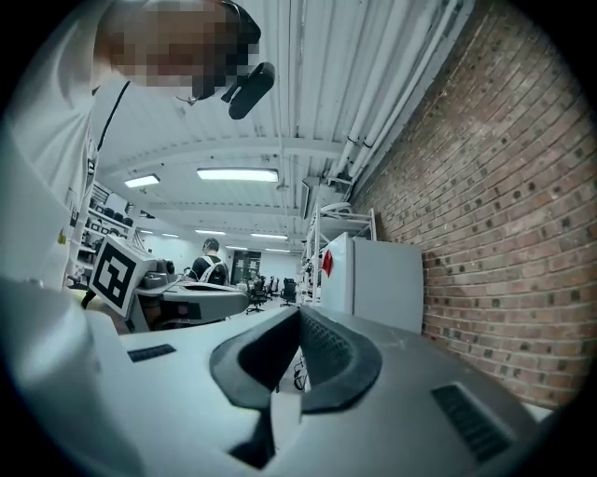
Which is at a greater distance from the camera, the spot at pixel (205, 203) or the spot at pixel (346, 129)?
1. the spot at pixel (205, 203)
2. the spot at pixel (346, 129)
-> 1.
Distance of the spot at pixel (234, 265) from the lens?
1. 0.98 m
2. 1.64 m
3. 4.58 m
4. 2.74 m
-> 3.
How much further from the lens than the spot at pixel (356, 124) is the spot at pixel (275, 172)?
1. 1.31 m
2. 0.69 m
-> 2.
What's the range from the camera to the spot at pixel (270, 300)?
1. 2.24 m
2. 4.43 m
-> 2.
